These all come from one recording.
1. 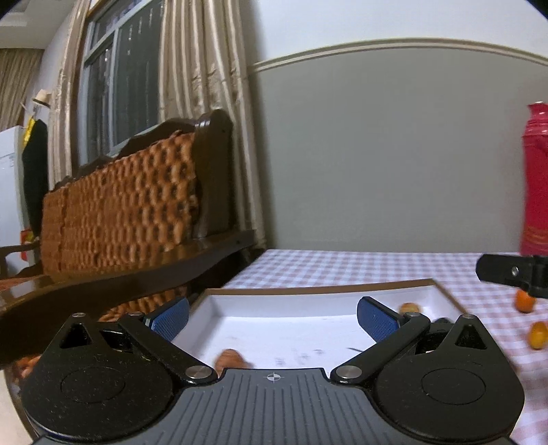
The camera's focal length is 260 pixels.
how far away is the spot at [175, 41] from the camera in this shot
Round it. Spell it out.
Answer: Sixty-two centimetres.
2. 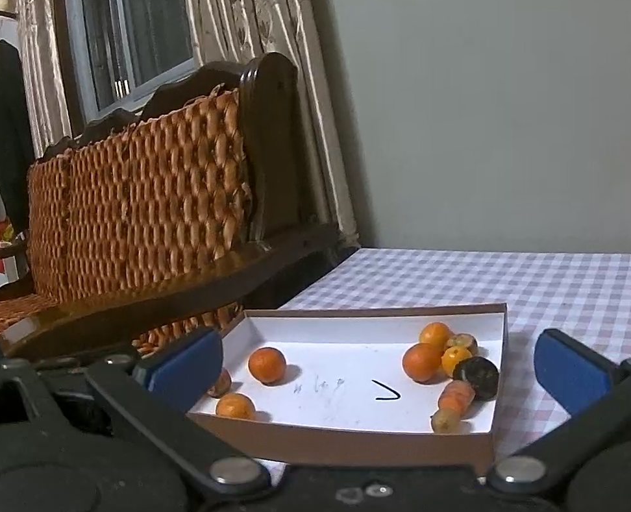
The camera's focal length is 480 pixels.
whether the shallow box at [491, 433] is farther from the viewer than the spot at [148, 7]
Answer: No.
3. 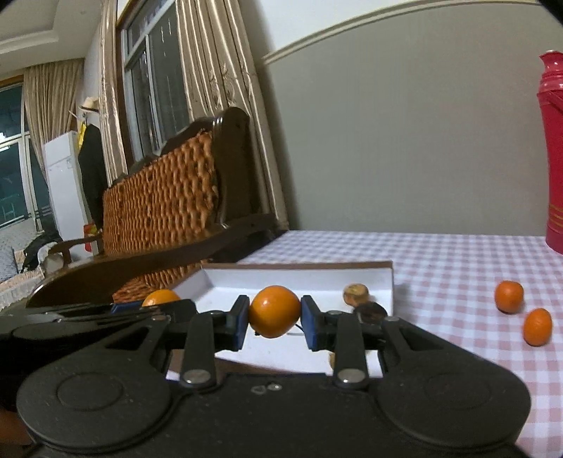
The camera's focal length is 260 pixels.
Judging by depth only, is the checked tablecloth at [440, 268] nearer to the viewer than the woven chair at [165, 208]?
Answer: Yes.
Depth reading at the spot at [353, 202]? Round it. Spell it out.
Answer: Sixty-six centimetres.
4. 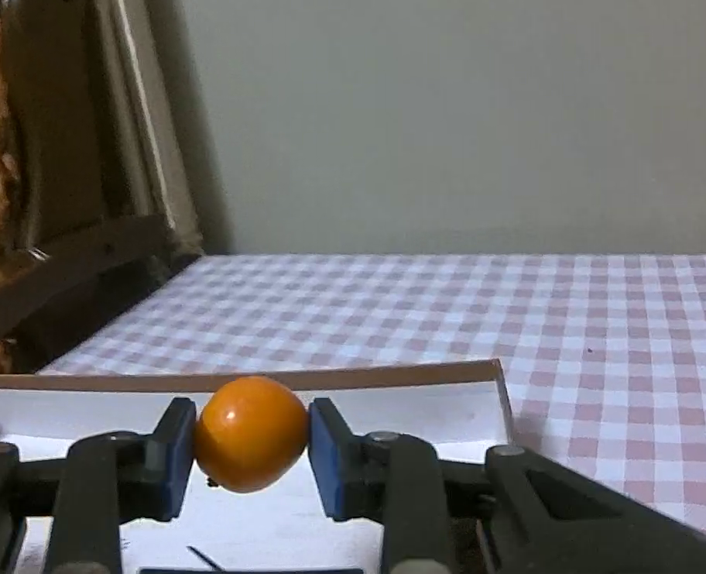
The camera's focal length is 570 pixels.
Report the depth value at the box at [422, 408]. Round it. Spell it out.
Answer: Twenty-six centimetres.
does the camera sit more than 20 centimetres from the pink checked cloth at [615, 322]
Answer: Yes.
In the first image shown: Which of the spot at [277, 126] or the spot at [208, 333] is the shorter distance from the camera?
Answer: The spot at [208, 333].
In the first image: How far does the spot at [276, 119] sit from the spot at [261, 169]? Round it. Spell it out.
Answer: Fifteen centimetres.
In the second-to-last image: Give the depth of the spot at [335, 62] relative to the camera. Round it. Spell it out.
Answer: Fifty-five centimetres.
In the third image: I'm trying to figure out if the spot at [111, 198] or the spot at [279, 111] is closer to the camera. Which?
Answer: The spot at [279, 111].
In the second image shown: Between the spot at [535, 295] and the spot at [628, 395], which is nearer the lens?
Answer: The spot at [628, 395].
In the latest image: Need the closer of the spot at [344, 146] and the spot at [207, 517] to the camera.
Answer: The spot at [207, 517].
